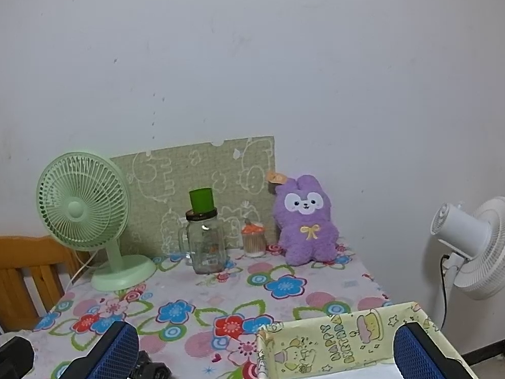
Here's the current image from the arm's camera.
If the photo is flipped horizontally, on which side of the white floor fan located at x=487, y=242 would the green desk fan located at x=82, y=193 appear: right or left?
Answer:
Right
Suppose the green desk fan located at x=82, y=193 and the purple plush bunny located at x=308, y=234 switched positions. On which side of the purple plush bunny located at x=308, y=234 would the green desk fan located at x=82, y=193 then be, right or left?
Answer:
Right
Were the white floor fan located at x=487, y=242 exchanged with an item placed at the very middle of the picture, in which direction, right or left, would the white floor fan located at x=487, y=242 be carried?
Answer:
Left
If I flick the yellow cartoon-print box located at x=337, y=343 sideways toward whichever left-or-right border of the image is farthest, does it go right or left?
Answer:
Left
